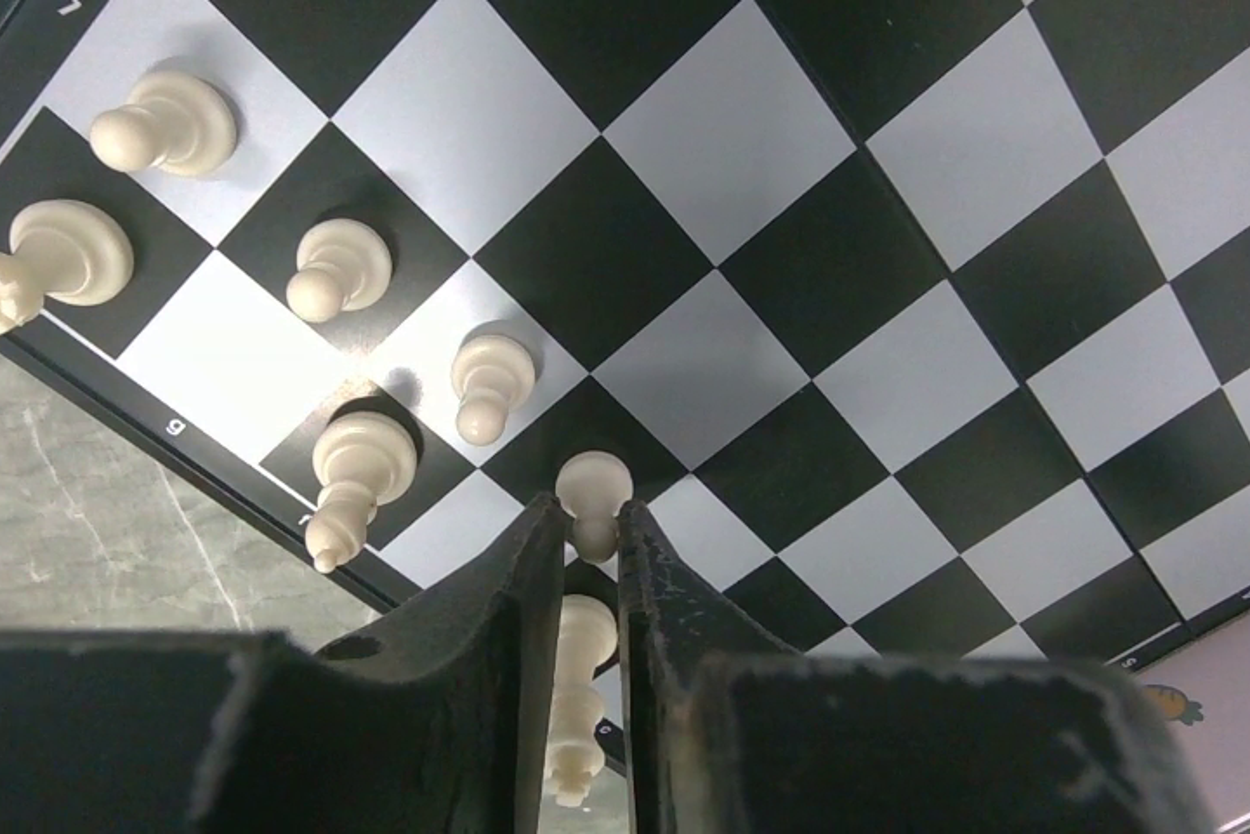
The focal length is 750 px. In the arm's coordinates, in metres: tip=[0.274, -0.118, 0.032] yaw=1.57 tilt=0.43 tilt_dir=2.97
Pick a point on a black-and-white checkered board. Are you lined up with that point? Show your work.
Black-and-white checkered board: pixel (973, 412)
Spot straight below the gripper: (590, 509)
Error right in the picture ≈ 0.081 m
Error up in the picture ≈ 0.015 m
Picture right, in the arm's axes = (cos(yaw), sin(yaw)) = (cos(1.57), sin(1.57)) = (0.001, 1.000)
Picture up, in the arm's axes = (-sin(yaw), cos(yaw)) = (-1.000, 0.001)
Move = error right · picture right + error up · picture up = 0.081 · (0.001, 1.000) + 0.015 · (-1.000, 0.001) = (-0.015, 0.081) m
Goal = tip + move = (0.274, -0.118) + (-0.015, 0.081) = (0.259, -0.037) m
Distance to move = √((-0.015)² + 0.081²) = 0.082 m
Lined up (within 0.02 m)? 0.082 ≥ 0.02, so no
